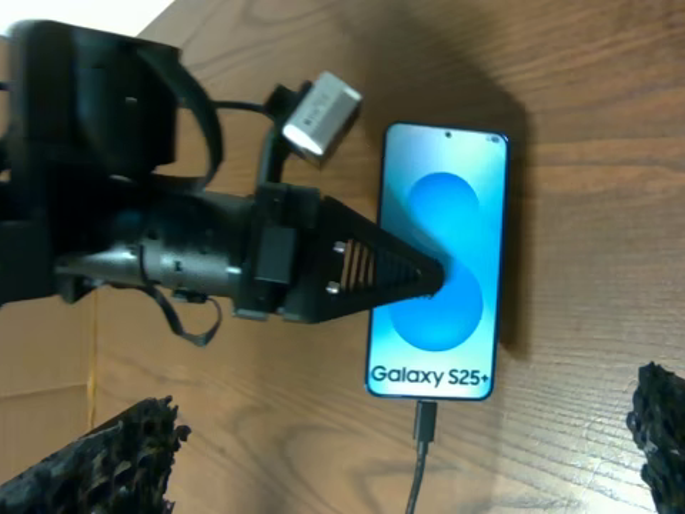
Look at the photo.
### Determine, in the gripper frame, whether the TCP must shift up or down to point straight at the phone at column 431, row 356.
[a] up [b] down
b

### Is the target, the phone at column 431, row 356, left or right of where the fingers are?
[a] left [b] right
b

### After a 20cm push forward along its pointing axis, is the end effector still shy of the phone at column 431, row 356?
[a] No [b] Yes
a

